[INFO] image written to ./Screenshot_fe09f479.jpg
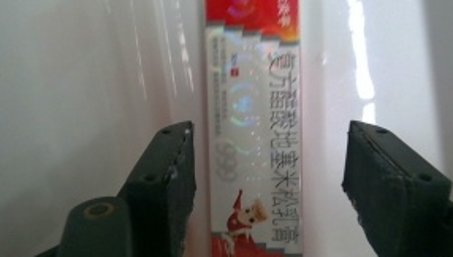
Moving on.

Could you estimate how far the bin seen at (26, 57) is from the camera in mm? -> 186 millimeters.
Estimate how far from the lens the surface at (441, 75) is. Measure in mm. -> 161 millimeters.
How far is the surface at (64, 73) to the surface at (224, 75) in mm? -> 91 millimeters.
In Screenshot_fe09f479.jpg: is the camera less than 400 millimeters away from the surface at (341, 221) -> Yes.
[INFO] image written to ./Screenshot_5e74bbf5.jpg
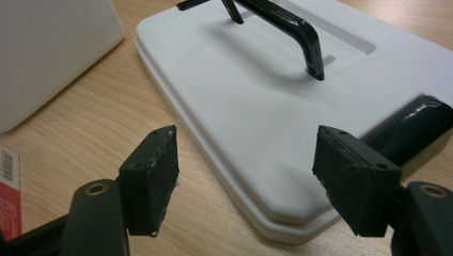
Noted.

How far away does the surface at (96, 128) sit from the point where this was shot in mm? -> 186 millimeters.
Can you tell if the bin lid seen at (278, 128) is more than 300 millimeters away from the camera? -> No.
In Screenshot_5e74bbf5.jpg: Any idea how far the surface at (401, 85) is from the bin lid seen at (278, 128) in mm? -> 84 millimeters.
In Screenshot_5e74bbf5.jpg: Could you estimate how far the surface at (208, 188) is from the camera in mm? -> 147 millimeters.
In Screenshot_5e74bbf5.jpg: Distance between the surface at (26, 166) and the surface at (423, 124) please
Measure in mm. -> 262 millimeters.
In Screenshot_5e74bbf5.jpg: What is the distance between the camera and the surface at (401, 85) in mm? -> 144 millimeters.
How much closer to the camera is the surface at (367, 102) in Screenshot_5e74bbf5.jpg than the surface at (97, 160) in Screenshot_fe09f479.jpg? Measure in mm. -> 45 millimeters.
